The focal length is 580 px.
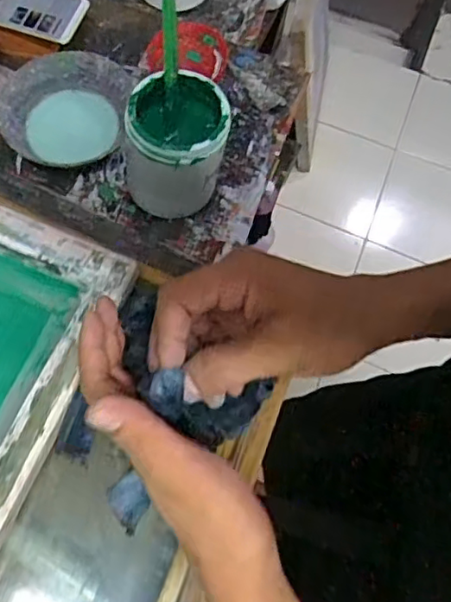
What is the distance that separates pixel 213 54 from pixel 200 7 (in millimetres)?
88

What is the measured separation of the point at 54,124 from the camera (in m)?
0.620

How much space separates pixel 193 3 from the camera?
0.733m

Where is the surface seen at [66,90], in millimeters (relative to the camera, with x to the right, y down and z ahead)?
(-190, -252, 640)

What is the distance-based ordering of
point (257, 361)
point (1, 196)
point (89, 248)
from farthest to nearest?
point (1, 196), point (89, 248), point (257, 361)

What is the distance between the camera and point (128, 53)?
704mm

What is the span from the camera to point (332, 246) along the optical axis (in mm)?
1613

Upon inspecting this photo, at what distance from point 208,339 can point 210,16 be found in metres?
0.558

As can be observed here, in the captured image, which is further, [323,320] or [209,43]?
[209,43]

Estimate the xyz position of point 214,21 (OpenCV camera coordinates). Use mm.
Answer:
(-13, -381, 739)

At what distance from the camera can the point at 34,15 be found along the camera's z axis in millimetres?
635

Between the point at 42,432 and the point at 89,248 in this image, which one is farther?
the point at 89,248

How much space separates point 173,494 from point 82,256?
18.5cm

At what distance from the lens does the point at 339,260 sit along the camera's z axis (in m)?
1.625

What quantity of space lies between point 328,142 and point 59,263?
1366mm

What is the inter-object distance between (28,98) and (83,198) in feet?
0.438

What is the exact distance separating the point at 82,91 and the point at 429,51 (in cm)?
140.5

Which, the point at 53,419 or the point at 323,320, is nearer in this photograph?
the point at 323,320

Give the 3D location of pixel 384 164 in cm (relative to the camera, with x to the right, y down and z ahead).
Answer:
(44.2, -39.8, 168.1)

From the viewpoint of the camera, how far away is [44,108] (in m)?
0.625

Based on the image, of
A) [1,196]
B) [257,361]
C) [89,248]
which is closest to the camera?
[257,361]

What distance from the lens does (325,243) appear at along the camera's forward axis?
160.8 centimetres

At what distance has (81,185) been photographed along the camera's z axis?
63.5cm
